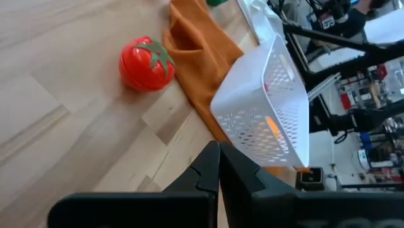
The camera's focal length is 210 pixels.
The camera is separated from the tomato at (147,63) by 19 centimetres.
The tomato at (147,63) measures 5 centimetres across.
